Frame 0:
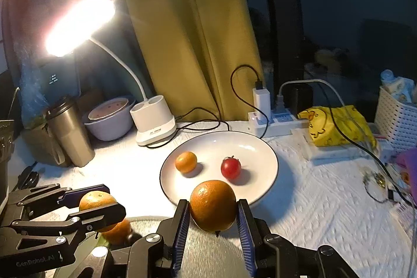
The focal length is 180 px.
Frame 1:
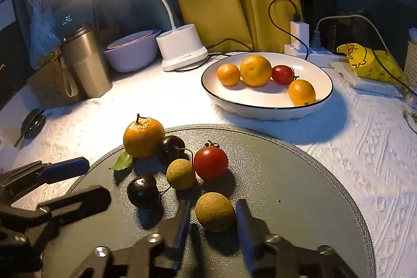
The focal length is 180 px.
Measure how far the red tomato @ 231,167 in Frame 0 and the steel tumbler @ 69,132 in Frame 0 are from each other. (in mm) ~352 mm
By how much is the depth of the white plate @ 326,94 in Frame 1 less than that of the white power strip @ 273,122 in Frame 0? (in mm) 172 mm
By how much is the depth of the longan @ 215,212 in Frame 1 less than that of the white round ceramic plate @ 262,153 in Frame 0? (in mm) 176 mm
